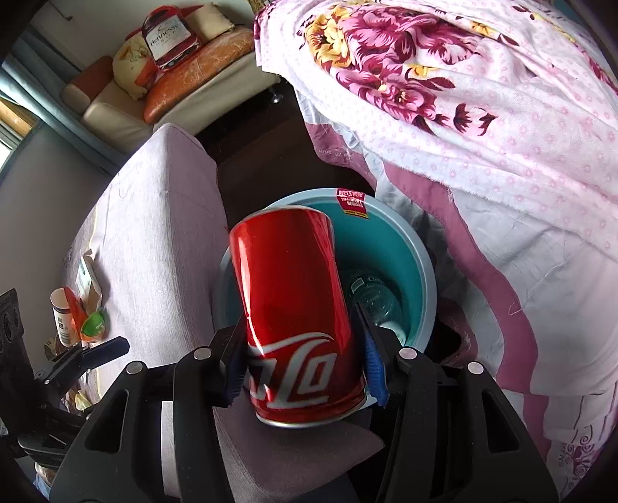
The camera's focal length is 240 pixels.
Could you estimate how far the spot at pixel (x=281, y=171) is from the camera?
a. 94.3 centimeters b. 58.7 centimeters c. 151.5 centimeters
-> a
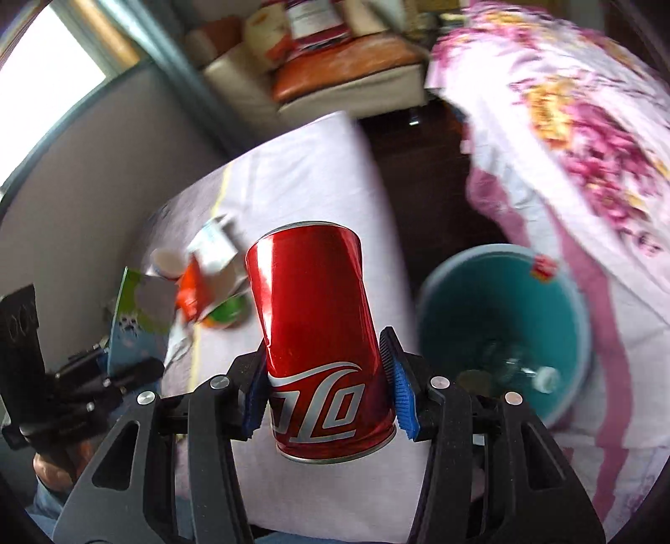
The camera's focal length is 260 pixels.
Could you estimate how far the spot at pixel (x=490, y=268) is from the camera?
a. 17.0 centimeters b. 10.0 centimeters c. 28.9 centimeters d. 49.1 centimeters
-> c
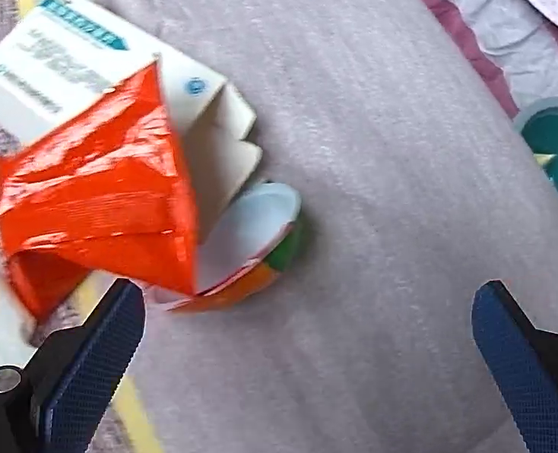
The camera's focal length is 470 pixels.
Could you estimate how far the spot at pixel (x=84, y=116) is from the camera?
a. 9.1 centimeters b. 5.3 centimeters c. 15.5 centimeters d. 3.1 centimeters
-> c
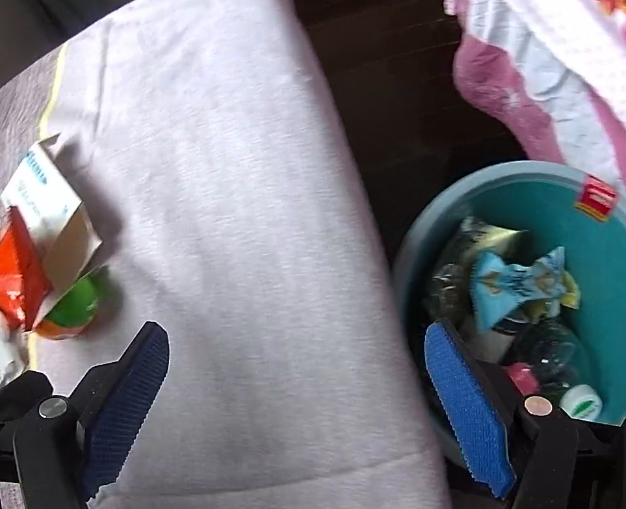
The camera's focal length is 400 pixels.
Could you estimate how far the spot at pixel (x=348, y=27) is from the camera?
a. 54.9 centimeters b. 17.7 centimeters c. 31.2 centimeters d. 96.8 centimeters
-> d
